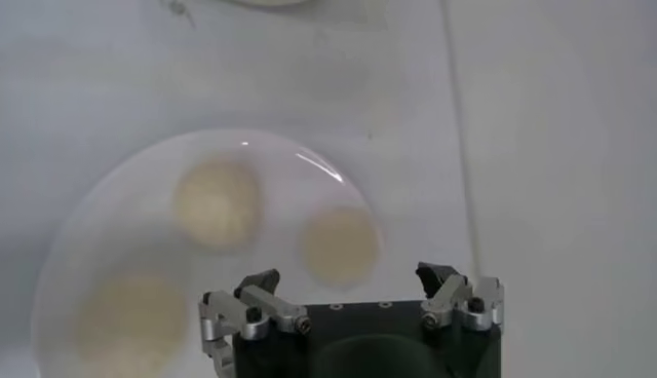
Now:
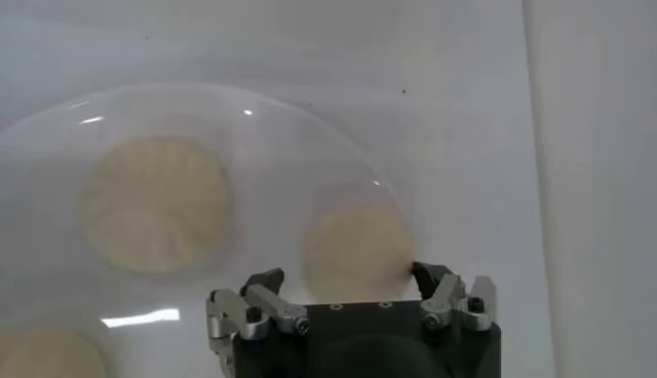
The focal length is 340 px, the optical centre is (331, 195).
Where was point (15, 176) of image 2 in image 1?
[124, 184]
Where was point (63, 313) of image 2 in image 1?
[147, 274]
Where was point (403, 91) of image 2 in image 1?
[370, 136]
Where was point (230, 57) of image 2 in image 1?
[255, 111]
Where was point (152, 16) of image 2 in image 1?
[206, 85]
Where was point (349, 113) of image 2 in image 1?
[332, 150]
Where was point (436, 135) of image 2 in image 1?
[392, 166]
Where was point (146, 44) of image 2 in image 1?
[202, 102]
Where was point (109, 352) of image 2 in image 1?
[174, 302]
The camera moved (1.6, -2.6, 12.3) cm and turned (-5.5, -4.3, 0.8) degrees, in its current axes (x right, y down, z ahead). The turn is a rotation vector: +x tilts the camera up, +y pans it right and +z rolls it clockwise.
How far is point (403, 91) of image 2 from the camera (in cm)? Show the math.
Match in image 1: (370, 136)
Lens distortion: small
With the camera's turn undone = (370, 136) rotated by (5.5, 4.3, -0.8) degrees = (396, 100)
Shift in y = 100 - 91 = 9 px, too small to triangulate
Depth ≈ 30.0 cm
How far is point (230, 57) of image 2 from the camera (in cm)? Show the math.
Match in image 1: (255, 111)
Lens distortion: small
With the camera's turn undone = (255, 111) rotated by (5.5, 4.3, -0.8) degrees = (278, 78)
Shift in x = 278 - 230 = 48 px
Pixels from centre = 278 - 331 = -53 px
Depth = (focal length * move right - pixels from centre * move ahead) / shift = (340 * 1.6 - (-53) * 12.3) / 48 = (544 - (-651.9)) / 48 = 1195.9 / 48 = 24.9 cm
